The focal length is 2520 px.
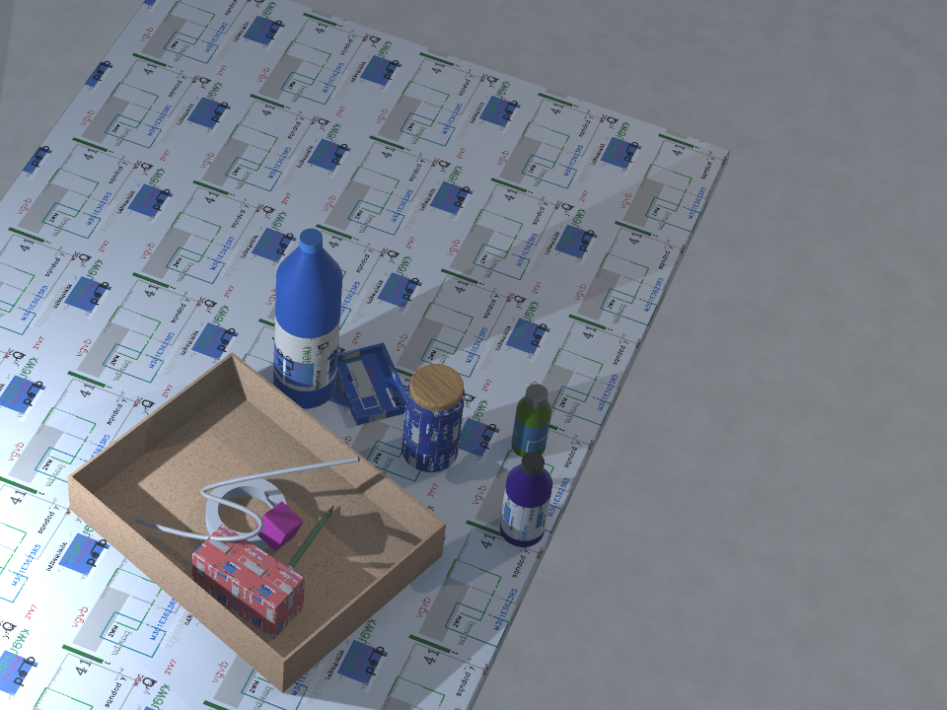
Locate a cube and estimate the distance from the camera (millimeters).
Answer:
(279,526), 3279 millimeters

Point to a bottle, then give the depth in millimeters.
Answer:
(532, 421), 3401 millimeters

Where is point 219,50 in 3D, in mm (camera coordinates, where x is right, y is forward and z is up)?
(-395, 3911, 473)

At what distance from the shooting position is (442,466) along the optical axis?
11.244ft

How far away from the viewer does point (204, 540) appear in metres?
3.335

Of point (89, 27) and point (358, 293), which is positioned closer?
point (358, 293)

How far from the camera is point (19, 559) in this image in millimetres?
3297

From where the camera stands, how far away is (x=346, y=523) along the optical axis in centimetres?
337.1

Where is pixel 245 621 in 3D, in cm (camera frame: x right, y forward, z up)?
(-29.6, 326.1, -34.6)

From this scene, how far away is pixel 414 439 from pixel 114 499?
0.409m

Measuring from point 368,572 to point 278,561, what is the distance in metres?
0.144

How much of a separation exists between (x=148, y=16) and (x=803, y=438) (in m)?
1.504

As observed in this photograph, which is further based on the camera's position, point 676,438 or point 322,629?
point 676,438

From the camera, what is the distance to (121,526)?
3.260 metres

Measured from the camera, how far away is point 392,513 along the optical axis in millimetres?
3376

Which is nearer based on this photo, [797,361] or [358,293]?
[358,293]

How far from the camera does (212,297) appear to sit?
360.0cm

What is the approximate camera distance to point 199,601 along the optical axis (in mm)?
3221

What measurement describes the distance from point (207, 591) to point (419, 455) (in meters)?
0.348
